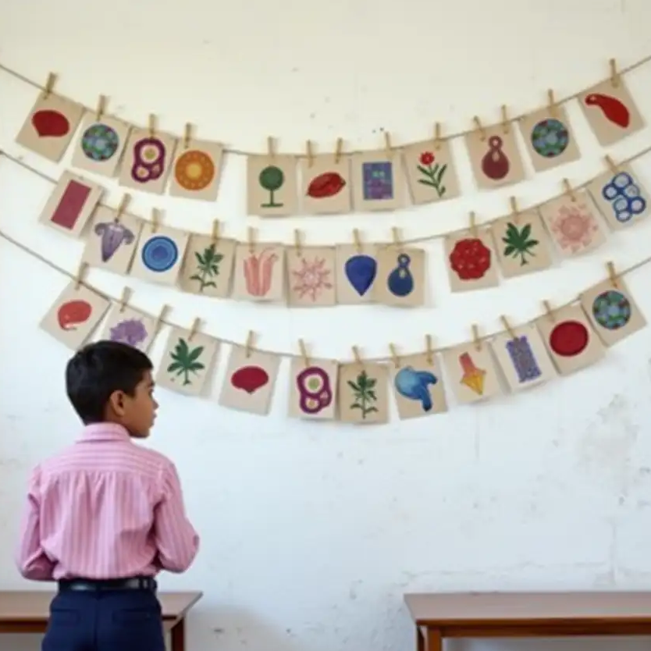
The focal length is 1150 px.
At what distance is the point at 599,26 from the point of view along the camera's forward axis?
3.50 meters

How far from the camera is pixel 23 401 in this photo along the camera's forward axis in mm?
3469

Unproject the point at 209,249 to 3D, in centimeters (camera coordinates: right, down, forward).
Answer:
(-35, -23, 347)

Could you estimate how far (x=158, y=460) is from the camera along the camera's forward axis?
2.45 m

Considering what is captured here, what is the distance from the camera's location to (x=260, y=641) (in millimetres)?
3396

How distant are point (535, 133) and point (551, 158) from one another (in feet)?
0.29

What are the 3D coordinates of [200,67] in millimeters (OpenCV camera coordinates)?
(-387, -797, 3521)

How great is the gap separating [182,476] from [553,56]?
1.70 meters

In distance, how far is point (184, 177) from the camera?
349 cm

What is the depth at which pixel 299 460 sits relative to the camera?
3.43m

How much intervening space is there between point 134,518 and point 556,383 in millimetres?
1532

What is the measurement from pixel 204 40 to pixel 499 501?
166cm

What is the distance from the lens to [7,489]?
3.45 metres

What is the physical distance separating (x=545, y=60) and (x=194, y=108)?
3.55 feet

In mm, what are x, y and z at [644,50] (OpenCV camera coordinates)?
(968, -836, 3486)

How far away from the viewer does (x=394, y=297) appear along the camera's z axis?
3441 millimetres

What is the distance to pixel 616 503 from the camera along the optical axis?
340cm

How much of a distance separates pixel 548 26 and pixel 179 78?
1141 millimetres
